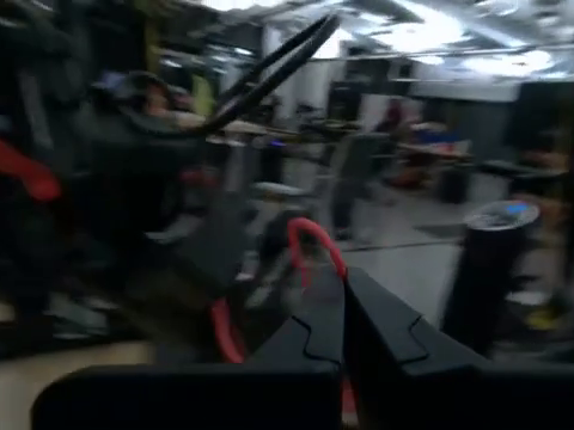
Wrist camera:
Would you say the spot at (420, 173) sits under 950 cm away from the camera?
Yes.
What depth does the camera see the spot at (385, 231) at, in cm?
Approximately 404.9 cm.
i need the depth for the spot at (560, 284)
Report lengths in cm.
Approximately 226.0 cm.
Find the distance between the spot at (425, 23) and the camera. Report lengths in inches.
Approximately 180.5 in.
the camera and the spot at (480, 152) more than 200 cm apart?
Yes.
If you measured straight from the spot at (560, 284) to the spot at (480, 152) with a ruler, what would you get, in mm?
Approximately 2833 mm.
